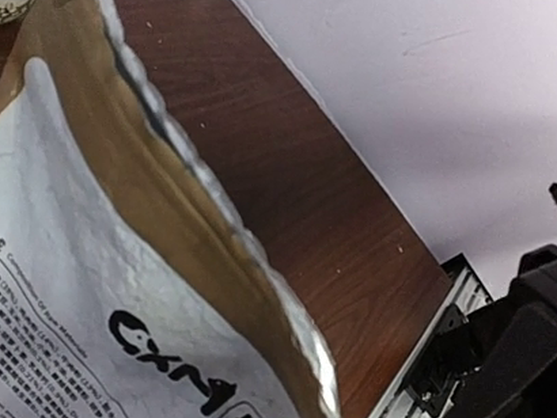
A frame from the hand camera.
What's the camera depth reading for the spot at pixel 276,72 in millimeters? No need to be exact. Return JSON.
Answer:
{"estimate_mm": 722}
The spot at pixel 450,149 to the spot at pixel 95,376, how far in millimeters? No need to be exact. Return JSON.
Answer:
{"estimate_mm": 663}
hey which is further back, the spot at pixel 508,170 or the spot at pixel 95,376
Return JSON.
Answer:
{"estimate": "spot at pixel 508,170"}
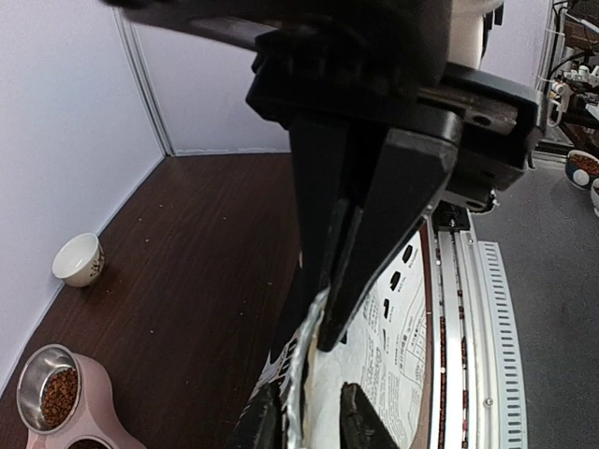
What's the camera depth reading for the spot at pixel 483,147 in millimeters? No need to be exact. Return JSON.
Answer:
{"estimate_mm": 94}
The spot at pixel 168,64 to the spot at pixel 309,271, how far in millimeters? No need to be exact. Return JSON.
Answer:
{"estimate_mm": 847}
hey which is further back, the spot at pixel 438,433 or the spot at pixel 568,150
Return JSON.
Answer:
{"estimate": "spot at pixel 568,150"}
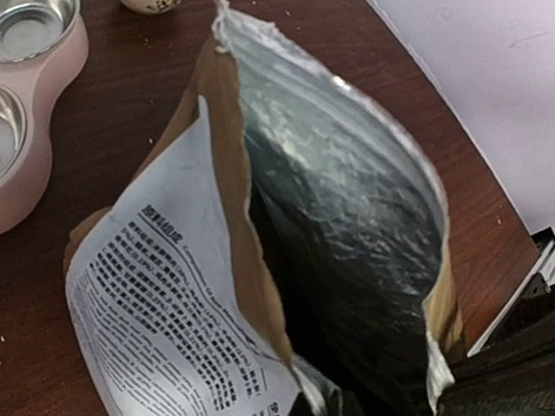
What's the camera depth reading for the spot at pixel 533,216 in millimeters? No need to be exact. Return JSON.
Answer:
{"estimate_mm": 642}
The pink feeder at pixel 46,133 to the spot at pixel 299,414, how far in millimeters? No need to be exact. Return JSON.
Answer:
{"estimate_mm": 390}
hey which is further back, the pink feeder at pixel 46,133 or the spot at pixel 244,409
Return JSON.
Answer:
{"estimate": "pink feeder at pixel 46,133"}
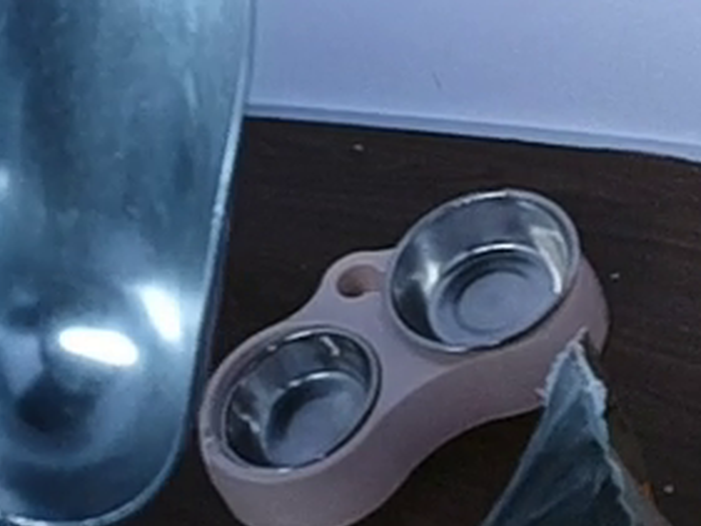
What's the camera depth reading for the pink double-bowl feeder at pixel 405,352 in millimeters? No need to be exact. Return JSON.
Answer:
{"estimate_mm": 558}
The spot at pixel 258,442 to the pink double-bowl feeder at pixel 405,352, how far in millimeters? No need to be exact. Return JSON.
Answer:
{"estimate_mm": 122}
